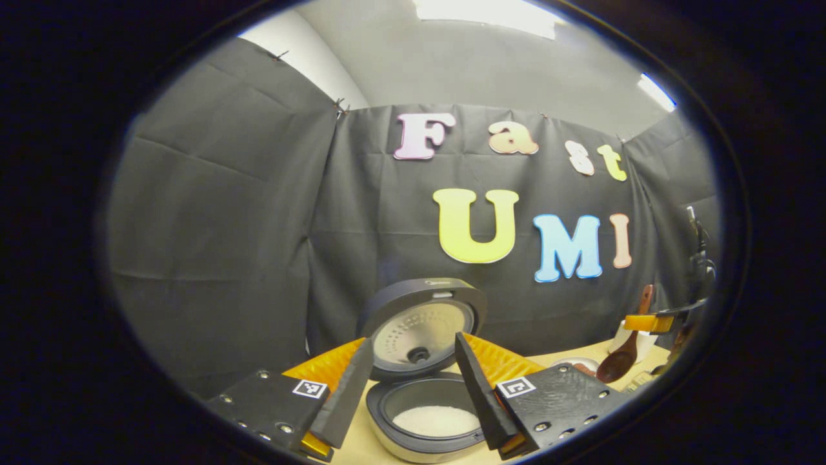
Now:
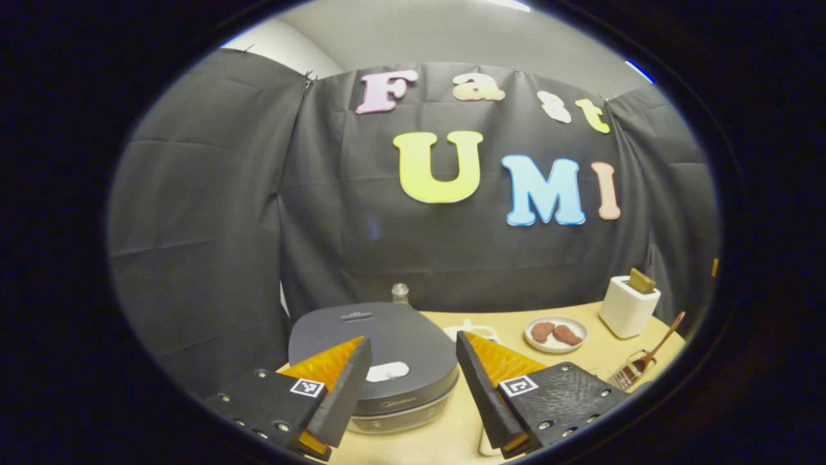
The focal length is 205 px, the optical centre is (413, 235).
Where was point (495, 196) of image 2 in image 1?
[525, 255]
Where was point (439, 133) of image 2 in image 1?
[478, 190]
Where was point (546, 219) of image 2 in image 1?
[568, 275]
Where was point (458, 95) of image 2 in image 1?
[495, 147]
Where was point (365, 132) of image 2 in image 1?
[404, 182]
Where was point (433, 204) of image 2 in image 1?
[470, 264]
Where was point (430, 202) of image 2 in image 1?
[468, 262]
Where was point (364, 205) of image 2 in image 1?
[402, 260]
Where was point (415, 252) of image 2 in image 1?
hidden
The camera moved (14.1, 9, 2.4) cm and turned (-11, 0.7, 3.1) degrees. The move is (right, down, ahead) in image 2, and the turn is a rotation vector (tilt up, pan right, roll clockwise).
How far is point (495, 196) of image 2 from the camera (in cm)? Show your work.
Match in image 1: (525, 255)
Lens distortion: too large to triangulate
Depth ≈ 72.9 cm
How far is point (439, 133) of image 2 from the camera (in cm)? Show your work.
Match in image 1: (478, 190)
Lens distortion: too large to triangulate
Depth ≈ 74.7 cm
